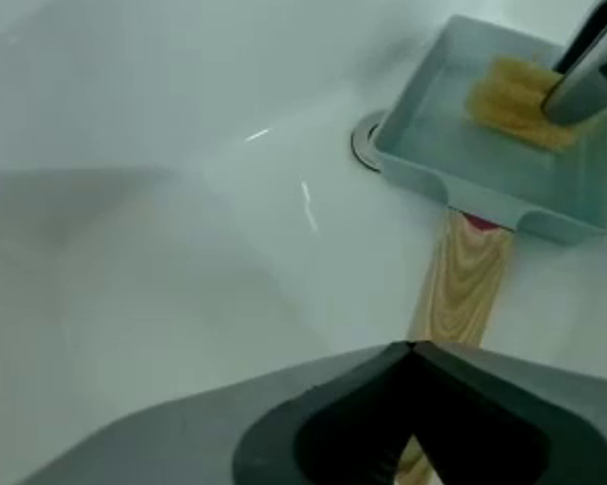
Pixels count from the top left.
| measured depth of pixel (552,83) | 14.4 cm. |
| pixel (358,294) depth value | 18.1 cm. |
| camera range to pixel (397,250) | 18.8 cm. |
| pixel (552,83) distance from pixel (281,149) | 20.0 cm. |
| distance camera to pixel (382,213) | 20.0 cm. |
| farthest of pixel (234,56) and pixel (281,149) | Pixel (281,149). |
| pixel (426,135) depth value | 21.3 cm. |
